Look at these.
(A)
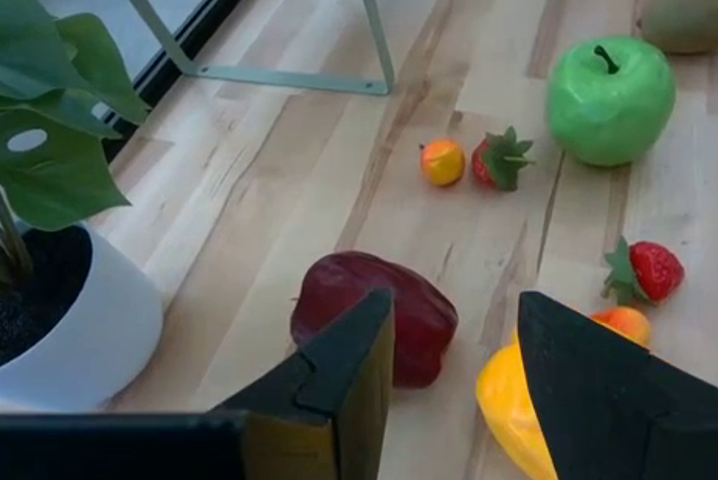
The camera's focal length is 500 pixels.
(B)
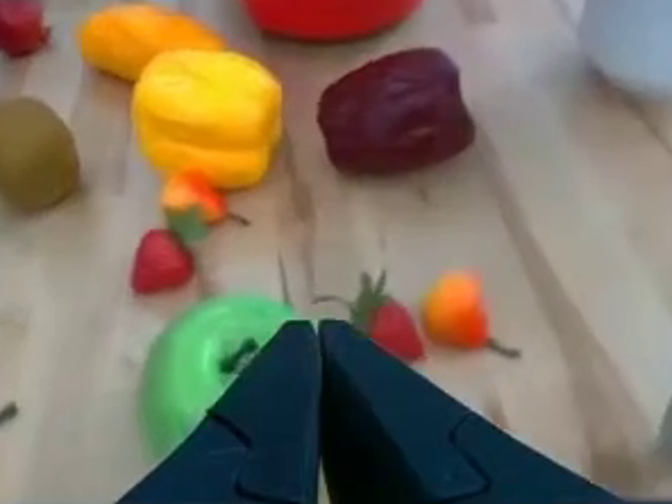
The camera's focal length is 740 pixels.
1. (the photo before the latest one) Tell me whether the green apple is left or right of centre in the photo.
right
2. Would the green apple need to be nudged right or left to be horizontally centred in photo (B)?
right
